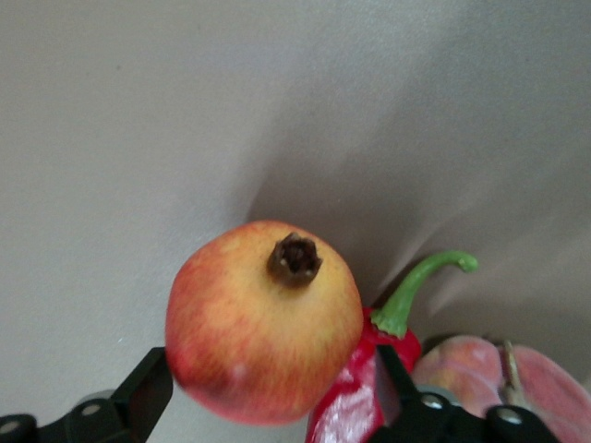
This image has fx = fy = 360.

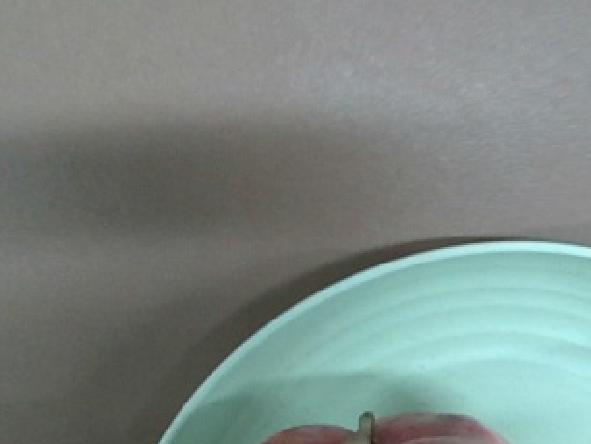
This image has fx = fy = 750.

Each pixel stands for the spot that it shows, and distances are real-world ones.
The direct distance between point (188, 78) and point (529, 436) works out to 5.7 inches.
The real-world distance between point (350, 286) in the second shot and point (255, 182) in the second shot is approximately 1.6 inches.
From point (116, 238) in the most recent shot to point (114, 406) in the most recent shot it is 2.0 inches.
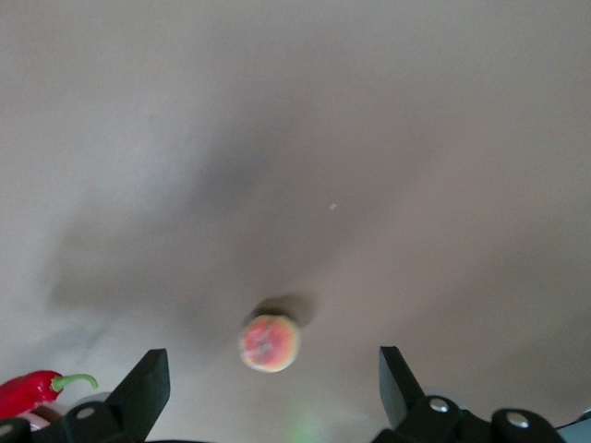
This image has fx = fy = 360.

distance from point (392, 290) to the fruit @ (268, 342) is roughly 7.1 inches
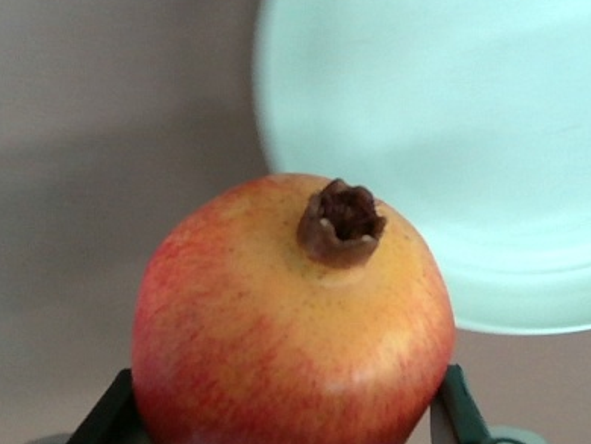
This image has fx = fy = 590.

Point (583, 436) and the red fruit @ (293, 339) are 11.1 inches apart.
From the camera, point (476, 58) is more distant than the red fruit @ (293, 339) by 4.0 inches.
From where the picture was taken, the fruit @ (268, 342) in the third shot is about 17.4 inches away.
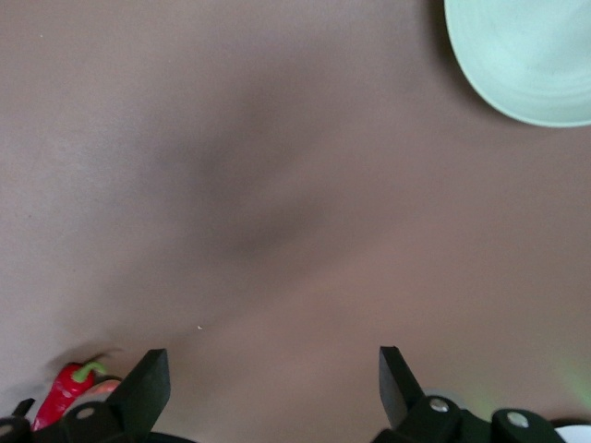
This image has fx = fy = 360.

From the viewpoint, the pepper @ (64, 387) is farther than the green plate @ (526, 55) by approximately 6.8 inches.
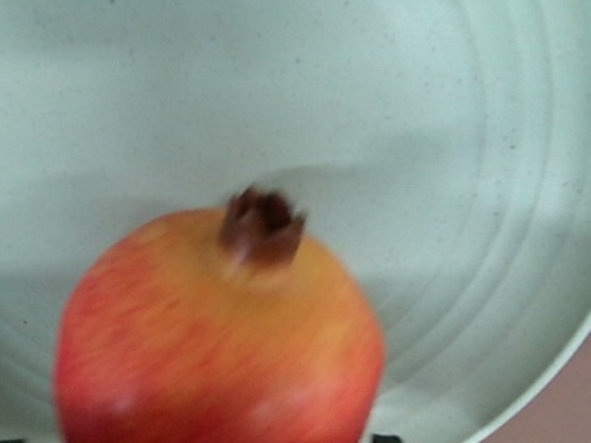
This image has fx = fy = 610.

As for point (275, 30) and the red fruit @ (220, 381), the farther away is point (275, 30).
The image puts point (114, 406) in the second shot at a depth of 9.0 inches.
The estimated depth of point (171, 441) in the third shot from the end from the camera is 4.9 inches.
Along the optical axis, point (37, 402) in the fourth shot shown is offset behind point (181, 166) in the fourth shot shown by 3.1 inches.
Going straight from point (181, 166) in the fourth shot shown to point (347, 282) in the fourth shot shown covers 5.8 inches.
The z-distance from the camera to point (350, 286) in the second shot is 8.1 inches.
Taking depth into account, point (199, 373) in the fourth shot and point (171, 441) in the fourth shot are 0.7 inches apart.
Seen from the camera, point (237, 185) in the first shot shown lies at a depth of 6.8 inches.
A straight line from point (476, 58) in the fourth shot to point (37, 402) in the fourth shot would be 11.2 inches long.
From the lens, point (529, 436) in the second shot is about 8.6 inches away.
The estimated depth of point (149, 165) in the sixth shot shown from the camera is 6.5 inches.
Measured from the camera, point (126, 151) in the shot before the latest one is 12.5 inches away.
